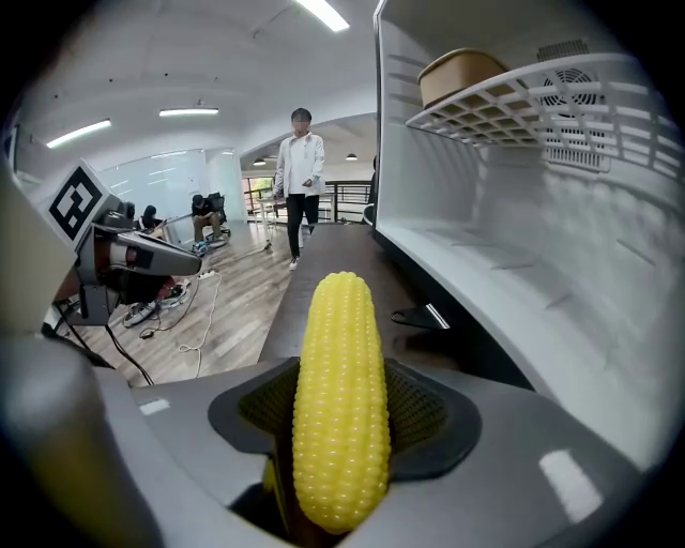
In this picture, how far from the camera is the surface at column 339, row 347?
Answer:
95mm
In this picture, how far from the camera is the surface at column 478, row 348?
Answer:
84mm
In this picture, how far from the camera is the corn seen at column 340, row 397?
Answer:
71mm
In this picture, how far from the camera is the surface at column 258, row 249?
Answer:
2486mm
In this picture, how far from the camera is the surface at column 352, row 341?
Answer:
97mm
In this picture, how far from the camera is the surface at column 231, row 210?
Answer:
4253mm
